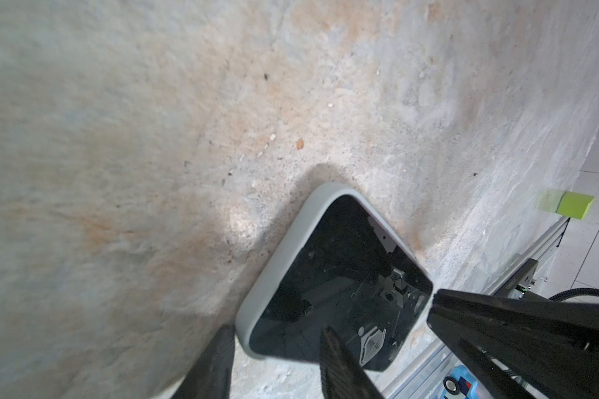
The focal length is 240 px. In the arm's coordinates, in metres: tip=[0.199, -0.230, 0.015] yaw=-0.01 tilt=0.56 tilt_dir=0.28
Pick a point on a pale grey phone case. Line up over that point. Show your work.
Pale grey phone case: at (273, 263)
Spot straight below the gripper: (273, 335)
Error right in the image ≈ 0.003 m
Error up in the image ≈ 0.028 m
Image right, in the arm's axes = (cos(yaw), sin(yaw)) = (cos(-0.01), sin(-0.01)) = (1.000, -0.010)
Image up, in the arm's axes = (-sin(yaw), cos(yaw)) = (0.010, 1.000)
Move = error right × image right + error up × image up = 0.003 × (1.000, -0.010) + 0.028 × (0.010, 1.000) = (0.003, 0.028) m
Goal = tip + move = (0.199, -0.230) + (0.003, 0.028) = (0.202, -0.202) m
Distance to move = √(0.003² + 0.028²) = 0.028 m
Lined up before the move (within 0.02 m)? 0.028 ≥ 0.02, so no
